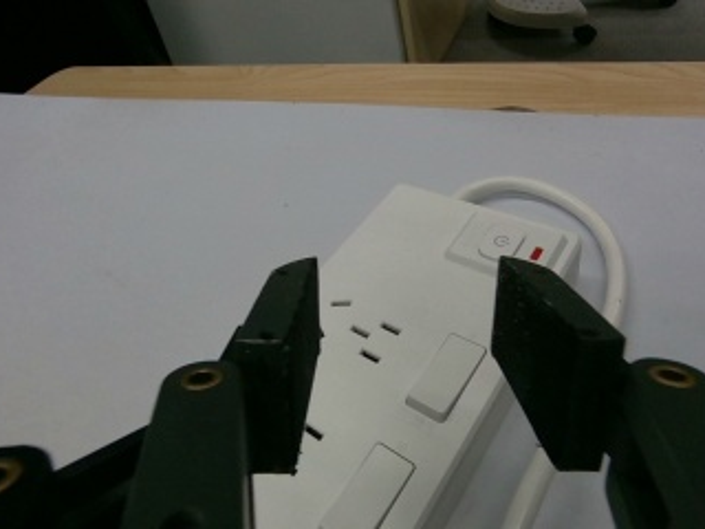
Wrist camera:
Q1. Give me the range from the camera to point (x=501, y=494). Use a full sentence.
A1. From the lens, point (x=501, y=494) is about 14.8 centimeters away.

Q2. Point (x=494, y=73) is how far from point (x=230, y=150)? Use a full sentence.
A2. The direct distance between point (x=230, y=150) and point (x=494, y=73) works out to 19.9 centimeters.

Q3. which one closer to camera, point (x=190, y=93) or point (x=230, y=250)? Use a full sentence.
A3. Of point (x=190, y=93) and point (x=230, y=250), nearest the camera position is point (x=230, y=250).

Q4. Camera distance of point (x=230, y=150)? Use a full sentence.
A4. The z-distance from the camera to point (x=230, y=150) is 32.2 centimeters.

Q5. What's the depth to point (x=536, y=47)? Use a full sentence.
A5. The depth of point (x=536, y=47) is 154.9 centimeters.

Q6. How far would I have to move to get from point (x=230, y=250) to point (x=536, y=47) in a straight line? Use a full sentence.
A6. The segment joining point (x=230, y=250) and point (x=536, y=47) has a length of 161.9 centimeters.

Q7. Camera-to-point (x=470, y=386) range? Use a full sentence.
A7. The image puts point (x=470, y=386) at a depth of 14.7 centimeters.

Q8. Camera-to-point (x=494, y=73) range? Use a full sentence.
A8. Point (x=494, y=73) sits 34.9 centimeters from the camera.

